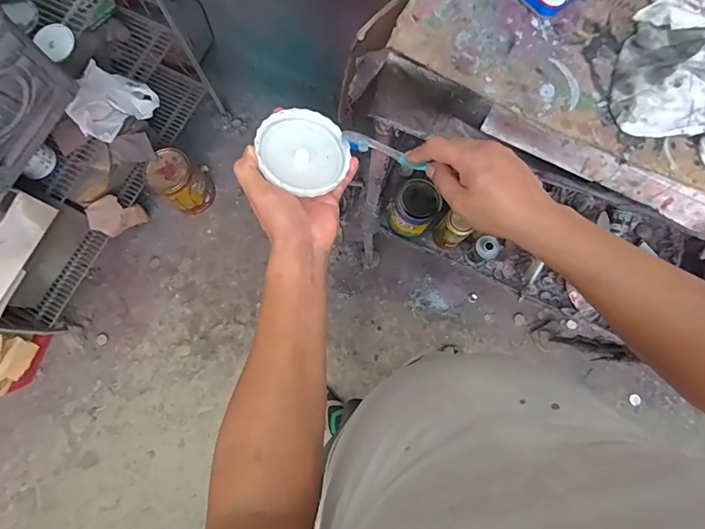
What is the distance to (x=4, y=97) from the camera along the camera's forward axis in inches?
31.87

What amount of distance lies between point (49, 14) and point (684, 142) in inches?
50.45

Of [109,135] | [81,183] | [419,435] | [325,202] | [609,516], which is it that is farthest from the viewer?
[81,183]

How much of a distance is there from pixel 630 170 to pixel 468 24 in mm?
258

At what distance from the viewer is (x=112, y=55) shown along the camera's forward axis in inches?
49.10

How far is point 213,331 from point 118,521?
64.4 centimetres

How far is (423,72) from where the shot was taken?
50.3cm

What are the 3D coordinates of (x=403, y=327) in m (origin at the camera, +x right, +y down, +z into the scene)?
(0.175, 0.217, 1.455)

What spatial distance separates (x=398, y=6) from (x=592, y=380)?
1.348m

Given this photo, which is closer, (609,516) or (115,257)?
(609,516)

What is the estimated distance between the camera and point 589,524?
204 mm

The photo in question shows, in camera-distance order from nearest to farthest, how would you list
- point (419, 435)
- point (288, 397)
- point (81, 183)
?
point (419, 435) → point (288, 397) → point (81, 183)

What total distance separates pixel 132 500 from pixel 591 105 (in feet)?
5.292

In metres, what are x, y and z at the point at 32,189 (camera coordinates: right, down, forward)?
(-0.874, -0.205, 1.156)

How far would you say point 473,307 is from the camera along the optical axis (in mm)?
1478

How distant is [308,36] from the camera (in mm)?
1389

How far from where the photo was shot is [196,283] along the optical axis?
4.917ft

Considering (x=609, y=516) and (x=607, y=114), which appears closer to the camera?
(x=609, y=516)

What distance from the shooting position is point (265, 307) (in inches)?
16.07

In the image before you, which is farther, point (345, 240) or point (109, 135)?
point (345, 240)

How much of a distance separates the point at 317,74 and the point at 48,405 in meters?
1.467

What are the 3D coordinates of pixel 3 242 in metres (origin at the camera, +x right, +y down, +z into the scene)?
(-0.853, -0.053, 1.034)

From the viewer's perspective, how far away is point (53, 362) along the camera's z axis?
144.9cm
